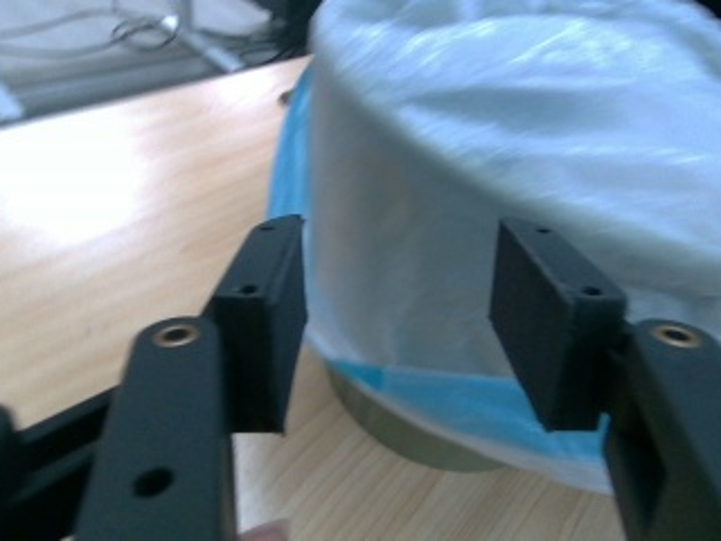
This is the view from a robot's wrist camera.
- I need to know which of the surface at (x=7, y=242) and the surface at (x=266, y=104) is farther from the camera.
- The surface at (x=266, y=104).
- Tell me how much more distant the surface at (x=88, y=271) is than the surface at (x=82, y=382).
- 5 cm.
- Is the surface at (x=201, y=30) nearer to the camera than the surface at (x=555, y=309), or the other way round?
- The surface at (x=555, y=309).
- How far from the camera would you say the surface at (x=91, y=222) is?
- 36 cm.
- How much is the distance from the surface at (x=7, y=242) to the surface at (x=82, y=382)?
- 13 cm.
